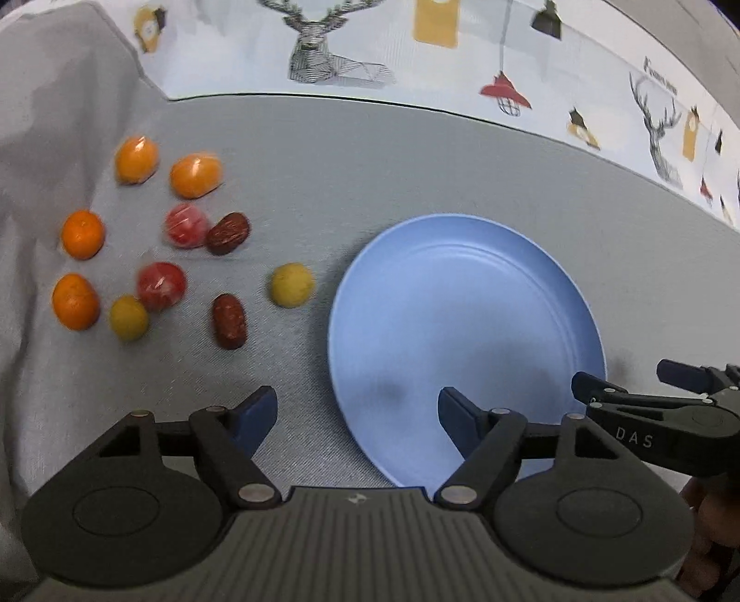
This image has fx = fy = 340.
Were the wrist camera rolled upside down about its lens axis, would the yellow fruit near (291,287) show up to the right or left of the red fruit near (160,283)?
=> left
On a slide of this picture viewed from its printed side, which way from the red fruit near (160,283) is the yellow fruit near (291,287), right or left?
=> right
